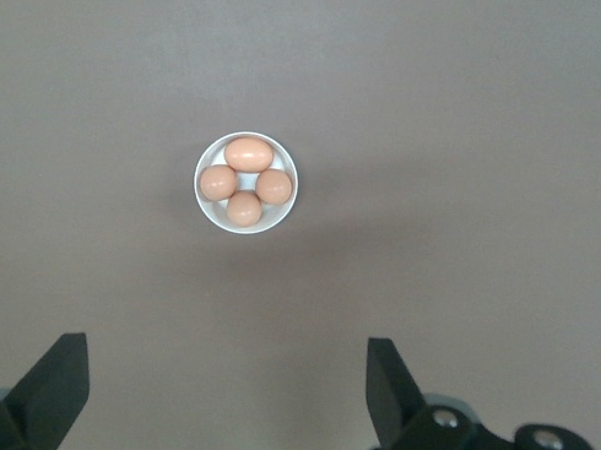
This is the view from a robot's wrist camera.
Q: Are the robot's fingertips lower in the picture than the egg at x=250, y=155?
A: Yes.
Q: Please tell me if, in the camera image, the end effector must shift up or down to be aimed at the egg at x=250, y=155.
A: Up.
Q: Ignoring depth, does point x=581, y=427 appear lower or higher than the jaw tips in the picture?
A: Lower.
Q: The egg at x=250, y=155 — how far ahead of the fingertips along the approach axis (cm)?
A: ~38.8 cm.
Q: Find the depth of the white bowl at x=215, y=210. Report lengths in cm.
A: ~56.0 cm.
